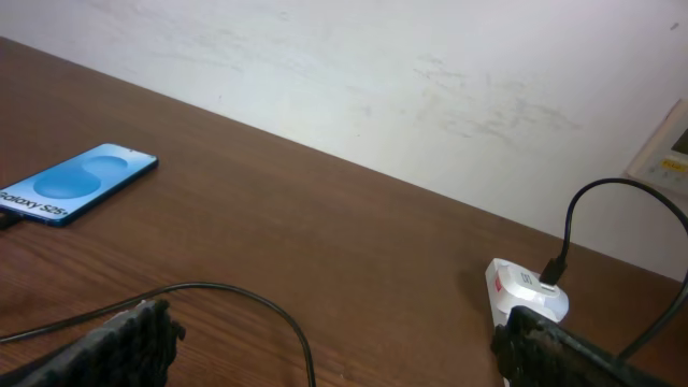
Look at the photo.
How far must the jaws travel forward to reach the level of the phone? [millimeters] Tell me briefly.

Still 238 millimetres.

Do I correct left or right to get aligned with the phone? Tell me briefly.

Should be left.

